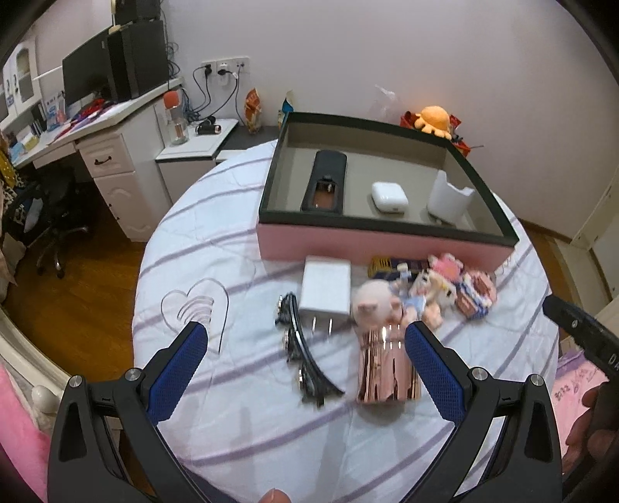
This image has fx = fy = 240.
What's the distance from my viewpoint to pixel 369,357? Give it in inches. Round it.
Answer:
6
is the camera less than 2.3 inches away from pixel 368,406
Return a boolean.
Answer:
False
From the camera, how far is pixel 383,288? Give it in inches. Round it.
Answer:
7
What depth does the camera see pixel 137,349 at? Give it in inches. Round it.
Answer:
6
